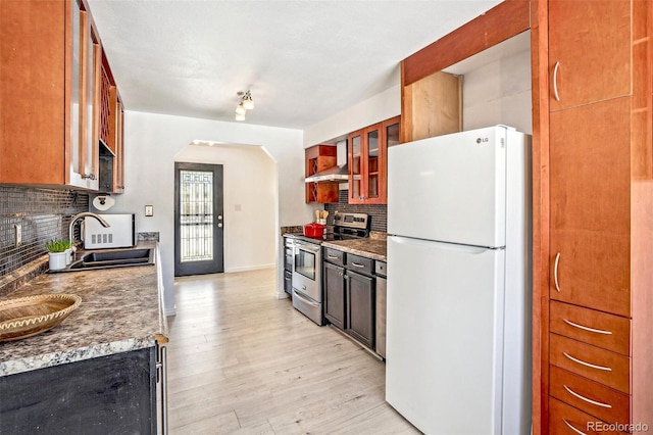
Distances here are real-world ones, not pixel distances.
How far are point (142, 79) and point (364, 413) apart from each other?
300 cm

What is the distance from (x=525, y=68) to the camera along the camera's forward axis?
2029 millimetres

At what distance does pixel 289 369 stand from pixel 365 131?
90.5 inches

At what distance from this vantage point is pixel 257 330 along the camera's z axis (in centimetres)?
338

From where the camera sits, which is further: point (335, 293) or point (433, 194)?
point (335, 293)

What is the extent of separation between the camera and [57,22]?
49.2 inches

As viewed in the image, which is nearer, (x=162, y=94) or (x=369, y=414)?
(x=369, y=414)

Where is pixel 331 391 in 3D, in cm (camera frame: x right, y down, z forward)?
(3, 121, 231)

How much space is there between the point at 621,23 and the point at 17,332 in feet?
7.47

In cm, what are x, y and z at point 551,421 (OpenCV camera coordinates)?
(99, 90, 147)

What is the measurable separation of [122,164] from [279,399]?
8.92ft

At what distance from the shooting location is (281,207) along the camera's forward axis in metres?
4.50

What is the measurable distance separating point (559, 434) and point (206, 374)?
2.22 metres

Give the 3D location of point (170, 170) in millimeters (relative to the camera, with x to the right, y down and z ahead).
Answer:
(-1805, -550, 3852)

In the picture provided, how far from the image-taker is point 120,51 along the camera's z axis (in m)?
2.22

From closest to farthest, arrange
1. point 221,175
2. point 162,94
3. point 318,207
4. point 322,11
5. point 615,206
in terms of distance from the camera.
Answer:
point 615,206 < point 322,11 < point 162,94 < point 318,207 < point 221,175

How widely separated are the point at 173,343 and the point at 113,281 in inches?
61.3

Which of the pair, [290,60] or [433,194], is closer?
[433,194]

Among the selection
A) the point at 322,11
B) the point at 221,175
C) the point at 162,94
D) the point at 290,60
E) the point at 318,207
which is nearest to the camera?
the point at 322,11

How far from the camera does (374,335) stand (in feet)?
9.03

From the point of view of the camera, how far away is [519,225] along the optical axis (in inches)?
62.2

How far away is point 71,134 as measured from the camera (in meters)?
1.29

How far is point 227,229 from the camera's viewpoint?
240 inches
